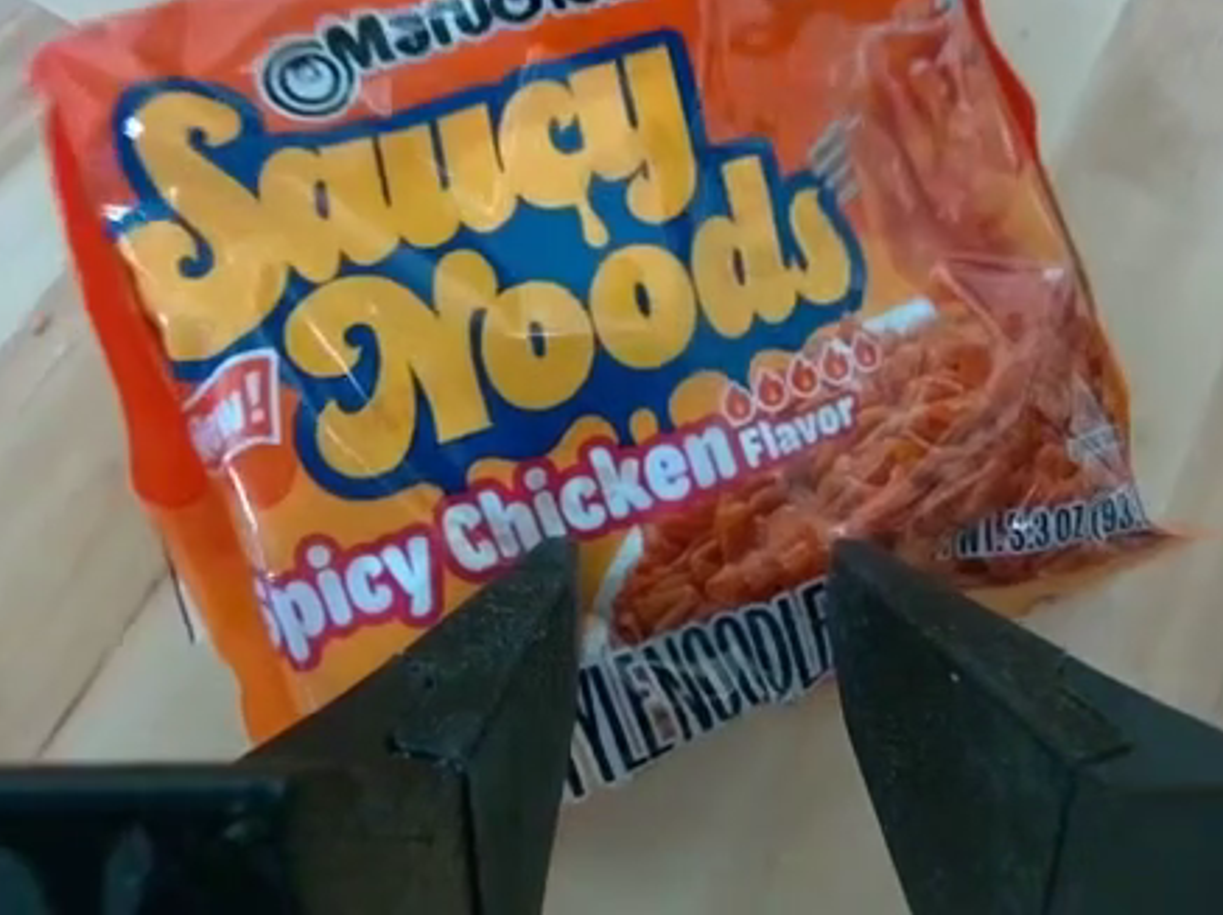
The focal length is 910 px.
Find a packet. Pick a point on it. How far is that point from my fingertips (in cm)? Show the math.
Where the fingertips would meet: at (707, 578), depth ≈ 11.0 cm
Packet: at (569, 239), depth ≈ 10.7 cm
Ahead = object depth − fingertip depth = 10.7 − 11.0 = -0.3 cm
Right of the fingertips ≈ -1.6 cm
Down from the fingertips ≈ -4.0 cm
Straight-line distance = √(ahead² + right² + down²) = √((-0.3)² + (-1.6)² + (-4.0)²) = 4.3 cm
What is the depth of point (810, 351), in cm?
11.3
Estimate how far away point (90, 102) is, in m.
0.100
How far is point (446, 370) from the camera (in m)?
0.103
